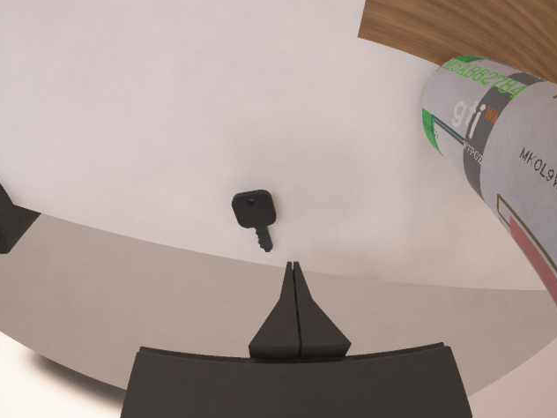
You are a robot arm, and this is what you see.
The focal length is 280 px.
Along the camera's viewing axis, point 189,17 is 9.0 cm out.
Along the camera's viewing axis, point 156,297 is 137.4 cm out.
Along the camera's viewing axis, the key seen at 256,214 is 14.6 cm out.
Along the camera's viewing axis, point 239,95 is 11.2 cm out.
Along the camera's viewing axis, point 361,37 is 9.4 cm out.
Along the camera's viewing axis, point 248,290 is 128.5 cm out.
